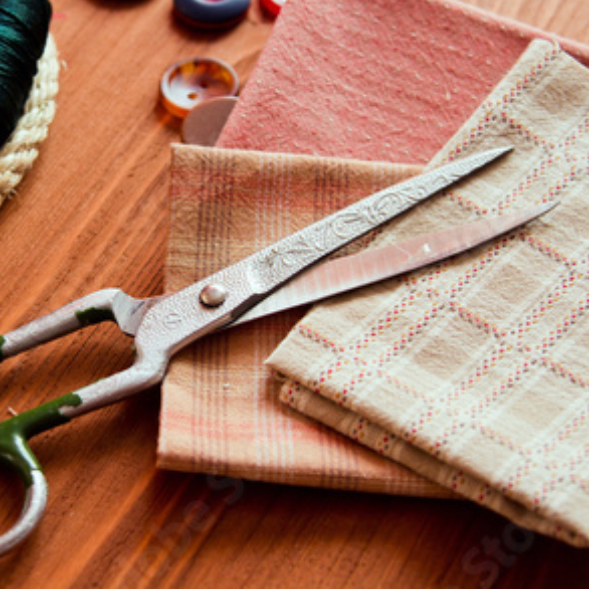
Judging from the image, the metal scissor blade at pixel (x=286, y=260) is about 4.3 in long.
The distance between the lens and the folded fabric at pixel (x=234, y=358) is 14.2 in.
